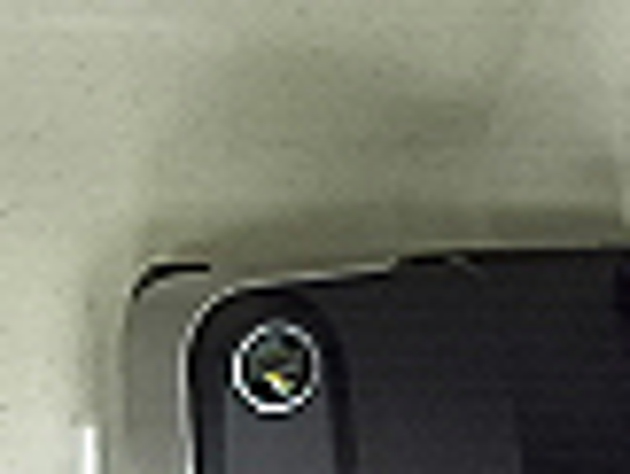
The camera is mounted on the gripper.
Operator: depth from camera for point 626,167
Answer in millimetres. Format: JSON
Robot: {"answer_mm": 947}
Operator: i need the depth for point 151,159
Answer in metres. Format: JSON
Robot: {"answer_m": 0.732}
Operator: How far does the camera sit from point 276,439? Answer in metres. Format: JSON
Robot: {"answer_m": 0.438}
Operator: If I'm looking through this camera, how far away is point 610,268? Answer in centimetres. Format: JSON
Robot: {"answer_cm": 60.5}
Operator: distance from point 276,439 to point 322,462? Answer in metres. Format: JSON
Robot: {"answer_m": 0.033}
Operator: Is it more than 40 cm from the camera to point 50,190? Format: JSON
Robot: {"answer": true}
